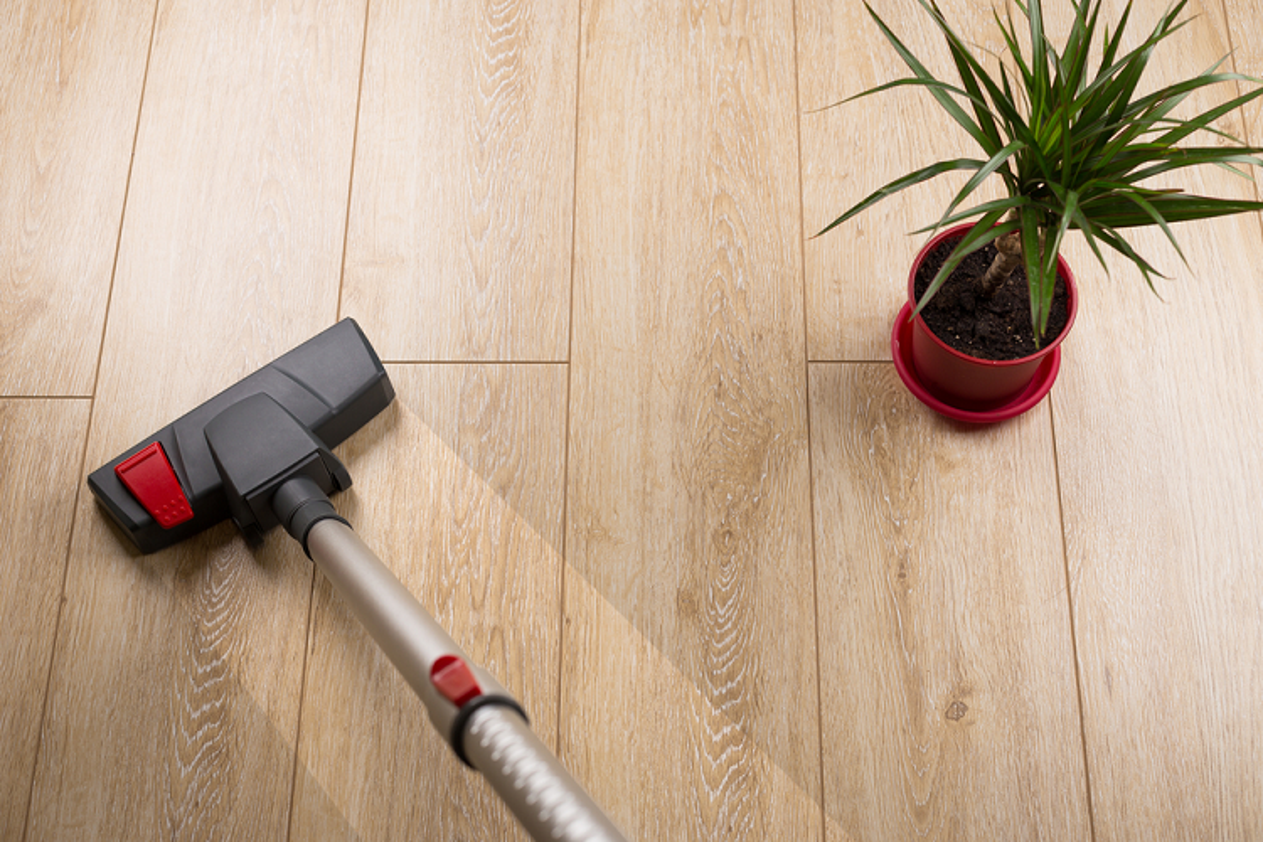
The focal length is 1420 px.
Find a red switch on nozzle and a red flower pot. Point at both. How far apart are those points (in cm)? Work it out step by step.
Red switch on nozzle: pixel (155, 485), depth ≈ 111.5 cm
Red flower pot: pixel (975, 371), depth ≈ 111.5 cm
Difference across the image ≈ 65.0 cm
Depth difference = 111.5 - 111.5 = 0.0 cm
Straight-line distance = sqrt(difference across the image^2 + depth difference^2) = sqrt(65.0^2 + 0.0^2) = 65.0 cm
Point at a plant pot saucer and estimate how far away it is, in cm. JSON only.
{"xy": [955, 411], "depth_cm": 117.5}
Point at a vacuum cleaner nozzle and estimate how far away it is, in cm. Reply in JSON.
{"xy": [246, 443], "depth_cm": 108.9}
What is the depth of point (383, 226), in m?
1.256
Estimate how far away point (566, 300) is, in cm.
123.4
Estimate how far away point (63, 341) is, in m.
1.229
